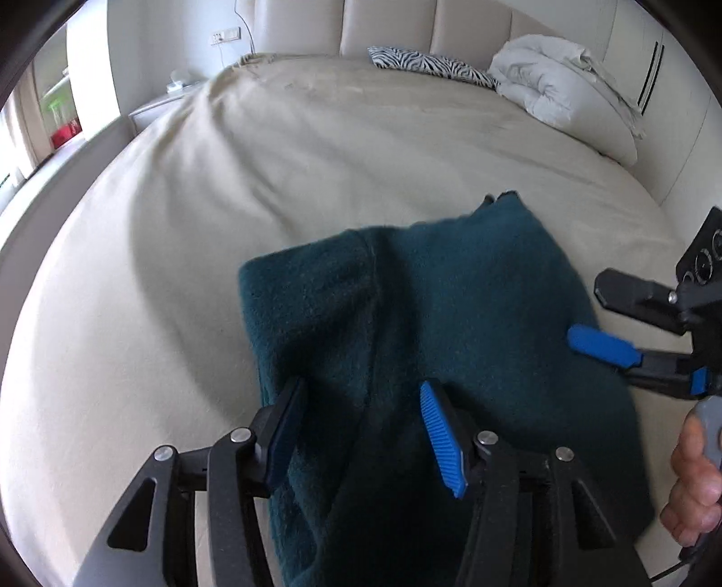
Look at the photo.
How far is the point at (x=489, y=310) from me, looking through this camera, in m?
0.131 m
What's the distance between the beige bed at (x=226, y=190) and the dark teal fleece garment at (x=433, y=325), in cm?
19.9 cm
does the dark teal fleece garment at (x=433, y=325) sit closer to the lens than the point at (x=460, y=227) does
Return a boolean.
true
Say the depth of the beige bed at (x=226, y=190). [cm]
20.2 cm
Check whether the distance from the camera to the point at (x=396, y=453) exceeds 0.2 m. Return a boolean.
false
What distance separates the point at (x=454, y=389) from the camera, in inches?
4.4 in
